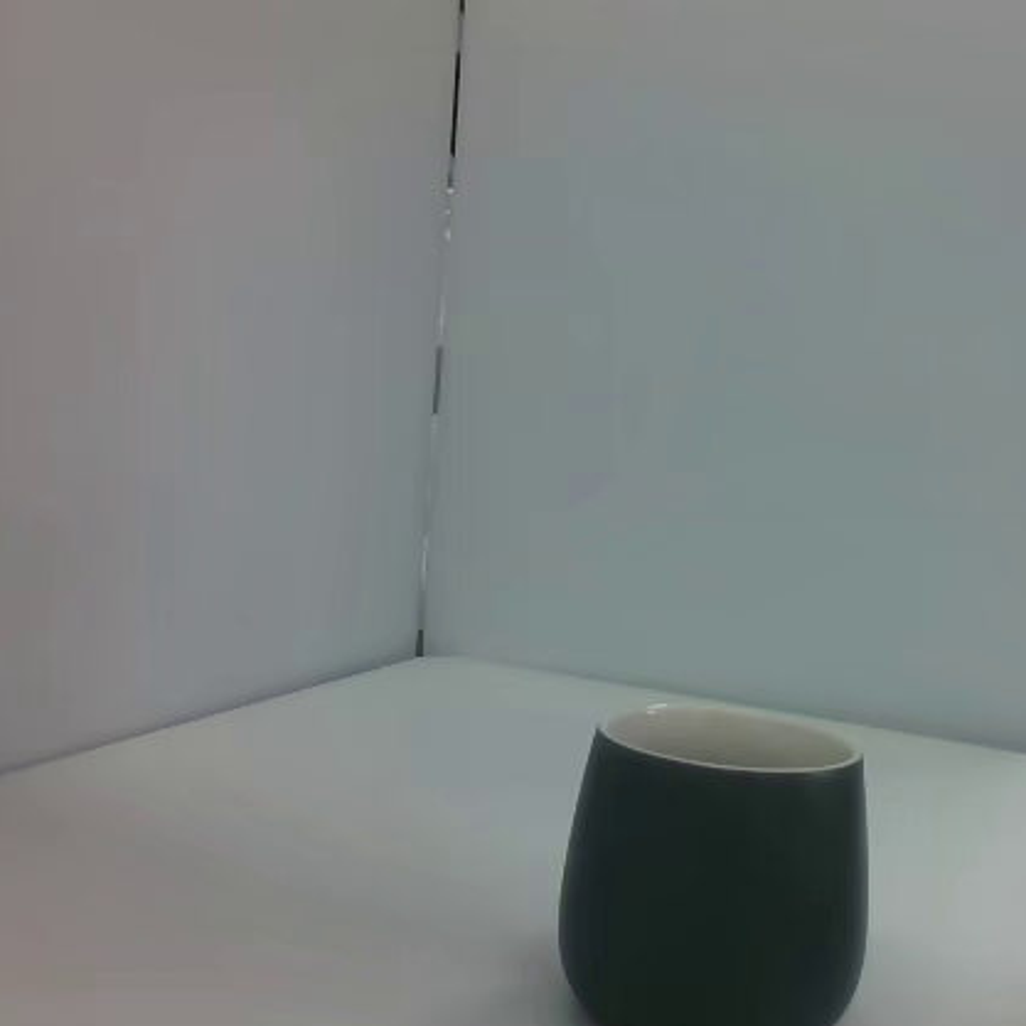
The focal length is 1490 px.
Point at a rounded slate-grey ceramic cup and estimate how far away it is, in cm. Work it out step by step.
Pixel: (712, 921)
Edge pixels: (566, 870), (865, 897)
Span in pixels = √((865 - 566)² + (897 - 870)²) = 300 px
Real span ≈ 8.9 cm
Distance = focal length × real span / span in pixels = 1490 × 8.9 / 300 = 44.2 cm
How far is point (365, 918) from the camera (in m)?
0.527
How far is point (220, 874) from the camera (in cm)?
56.4
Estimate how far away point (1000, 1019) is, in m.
0.477
